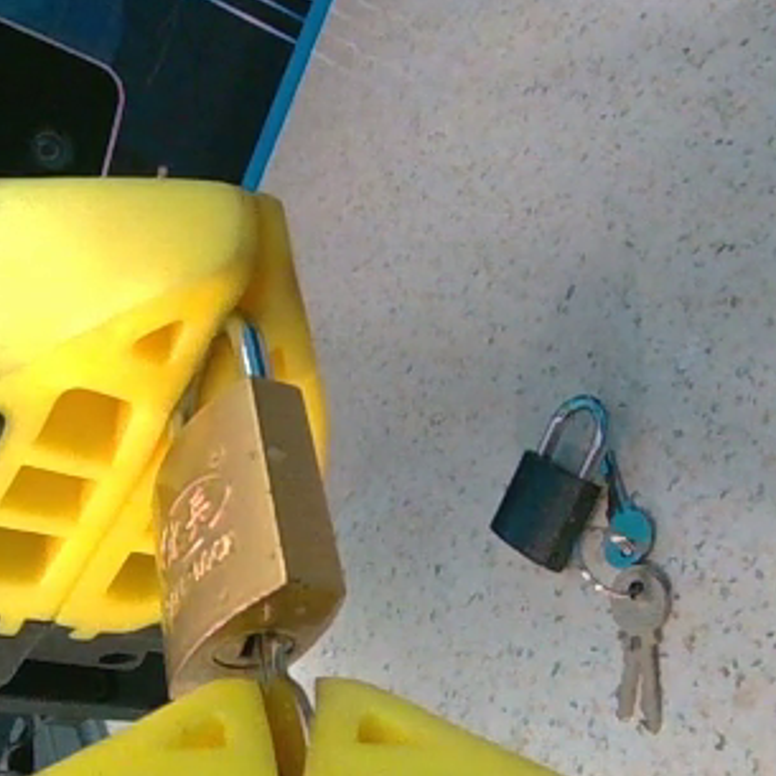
(1) If I want a cropped picture showing the brass padlock near <250, 561> without the dark padlock near <548, 499>, should I cut from the right or left side?
Solution: Right
(2) If a torch held at the camera lights two identical objects, which ends up lit more weakly, the brass padlock near <250, 561> or the dark padlock near <548, 499>?
Solution: The dark padlock
(3) Project the centers of the dark padlock near <548, 499> and the brass padlock near <250, 561> onto the image's horizontal axis. Which end of the resulting interval, left or right, comes from the dark padlock near <548, 499>?
Solution: Right
